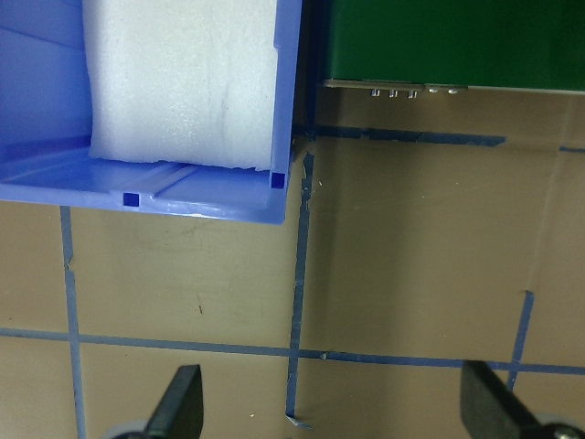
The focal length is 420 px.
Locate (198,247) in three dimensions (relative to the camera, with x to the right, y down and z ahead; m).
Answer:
(-0.100, 0.029, 0.431)

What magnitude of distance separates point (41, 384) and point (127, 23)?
404 millimetres

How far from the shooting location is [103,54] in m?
0.366

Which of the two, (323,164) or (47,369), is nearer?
(323,164)

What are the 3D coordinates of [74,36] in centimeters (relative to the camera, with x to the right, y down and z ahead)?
(-18.7, -15.4, 35.4)

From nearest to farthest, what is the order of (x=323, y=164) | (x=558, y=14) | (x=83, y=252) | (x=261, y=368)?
(x=558, y=14), (x=323, y=164), (x=83, y=252), (x=261, y=368)

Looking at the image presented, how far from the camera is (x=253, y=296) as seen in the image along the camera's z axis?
1.457 ft

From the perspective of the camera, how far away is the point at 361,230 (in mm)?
420

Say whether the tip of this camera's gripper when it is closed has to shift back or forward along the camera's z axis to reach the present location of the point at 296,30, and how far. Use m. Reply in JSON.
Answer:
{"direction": "forward", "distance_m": 0.093}

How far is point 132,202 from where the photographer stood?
0.283 m

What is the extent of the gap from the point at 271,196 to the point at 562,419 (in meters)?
0.445

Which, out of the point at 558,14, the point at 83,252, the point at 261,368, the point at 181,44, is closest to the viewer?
the point at 558,14

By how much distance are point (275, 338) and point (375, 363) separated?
0.368 ft

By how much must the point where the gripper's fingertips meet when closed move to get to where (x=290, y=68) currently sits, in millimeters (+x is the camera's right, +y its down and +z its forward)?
(-16, -151, 99)

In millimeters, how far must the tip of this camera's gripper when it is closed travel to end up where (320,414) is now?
362

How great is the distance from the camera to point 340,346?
18.00 inches

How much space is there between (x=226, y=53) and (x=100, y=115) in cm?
12.6

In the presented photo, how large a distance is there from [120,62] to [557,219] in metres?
0.432

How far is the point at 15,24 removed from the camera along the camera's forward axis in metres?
0.289

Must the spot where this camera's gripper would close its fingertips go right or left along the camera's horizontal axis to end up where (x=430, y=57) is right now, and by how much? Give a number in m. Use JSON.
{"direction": "right", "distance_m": 0.088}

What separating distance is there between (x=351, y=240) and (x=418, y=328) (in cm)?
12.2

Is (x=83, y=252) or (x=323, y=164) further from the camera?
(x=83, y=252)

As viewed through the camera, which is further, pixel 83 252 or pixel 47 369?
pixel 47 369

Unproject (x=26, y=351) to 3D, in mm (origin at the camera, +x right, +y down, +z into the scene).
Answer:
(-302, 149, 470)

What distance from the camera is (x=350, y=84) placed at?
319 millimetres

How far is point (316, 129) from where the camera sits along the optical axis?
15.54 inches

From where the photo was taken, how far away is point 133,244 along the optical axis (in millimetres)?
432
